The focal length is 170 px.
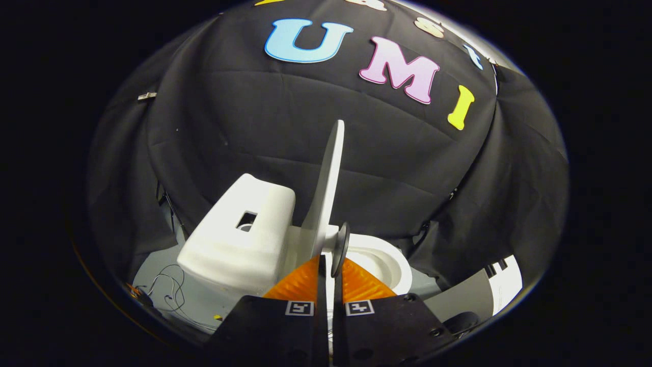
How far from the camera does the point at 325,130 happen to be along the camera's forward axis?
0.60 m

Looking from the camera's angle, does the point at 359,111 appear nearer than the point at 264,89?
No

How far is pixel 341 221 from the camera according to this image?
912 millimetres

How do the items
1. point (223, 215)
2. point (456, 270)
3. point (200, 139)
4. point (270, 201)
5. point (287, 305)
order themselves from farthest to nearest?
point (456, 270), point (200, 139), point (270, 201), point (223, 215), point (287, 305)

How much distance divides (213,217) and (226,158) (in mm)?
436

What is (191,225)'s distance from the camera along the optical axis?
76.7cm

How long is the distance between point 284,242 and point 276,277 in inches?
3.80

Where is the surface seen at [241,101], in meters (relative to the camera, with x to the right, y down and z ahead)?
(-0.327, -0.381, 0.474)

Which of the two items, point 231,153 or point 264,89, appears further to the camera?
point 231,153

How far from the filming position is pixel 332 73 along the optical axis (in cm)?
45.7

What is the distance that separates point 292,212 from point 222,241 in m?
0.21

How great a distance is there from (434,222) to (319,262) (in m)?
1.24

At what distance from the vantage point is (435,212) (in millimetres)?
1005

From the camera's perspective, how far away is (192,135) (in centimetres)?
51.2

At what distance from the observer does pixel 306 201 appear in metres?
0.80

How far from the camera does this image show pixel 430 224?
1.08 m

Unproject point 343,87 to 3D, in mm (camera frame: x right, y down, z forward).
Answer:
(50, -429, 497)

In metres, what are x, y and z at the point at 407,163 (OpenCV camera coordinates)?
(0.378, -0.146, 0.734)

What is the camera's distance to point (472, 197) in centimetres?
80.4

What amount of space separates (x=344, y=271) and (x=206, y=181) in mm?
831

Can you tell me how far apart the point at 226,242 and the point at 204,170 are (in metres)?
0.58

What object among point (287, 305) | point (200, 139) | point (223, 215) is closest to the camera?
point (287, 305)
